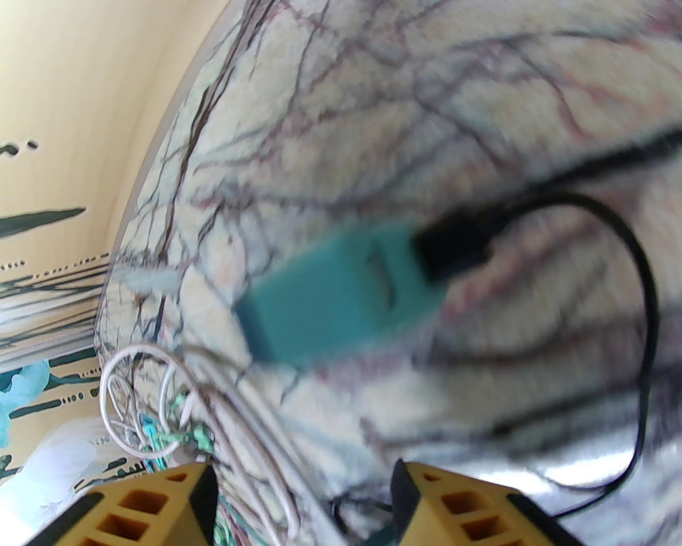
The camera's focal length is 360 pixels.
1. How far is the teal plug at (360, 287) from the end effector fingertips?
The gap is 5.2 cm.
